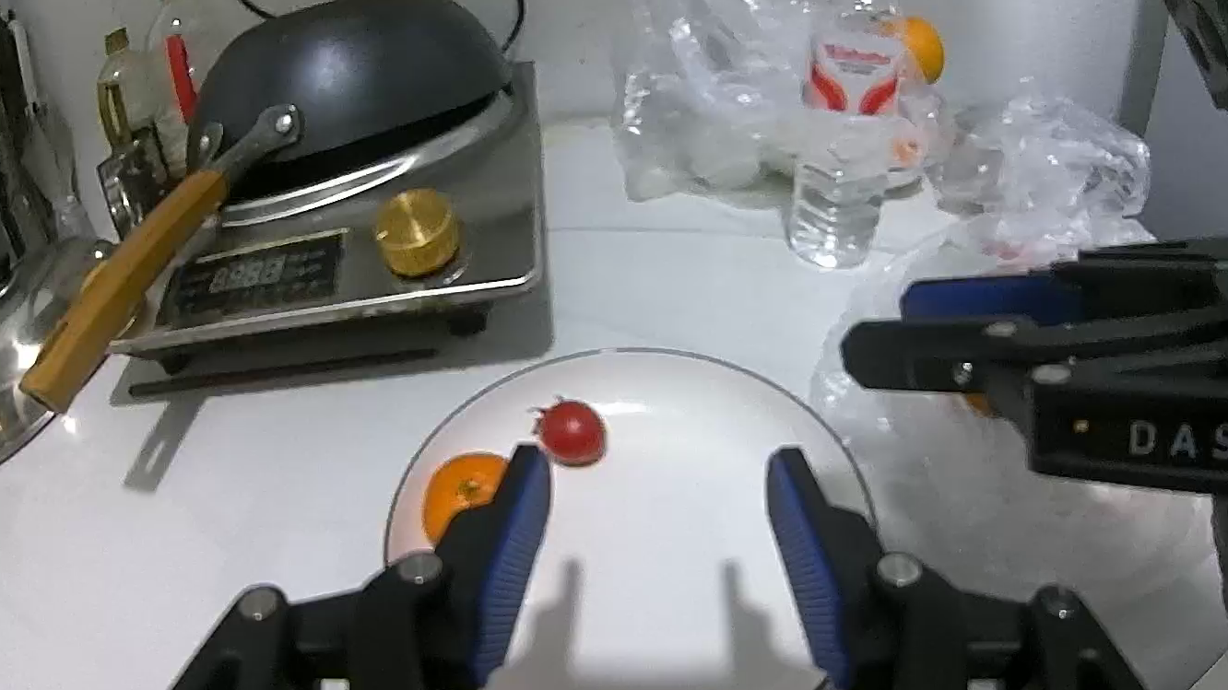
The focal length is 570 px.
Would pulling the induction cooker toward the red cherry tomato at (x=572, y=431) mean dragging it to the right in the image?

yes

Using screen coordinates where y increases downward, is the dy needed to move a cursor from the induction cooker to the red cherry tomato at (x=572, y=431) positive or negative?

positive

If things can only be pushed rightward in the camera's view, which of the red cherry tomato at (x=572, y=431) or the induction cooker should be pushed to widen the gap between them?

the red cherry tomato

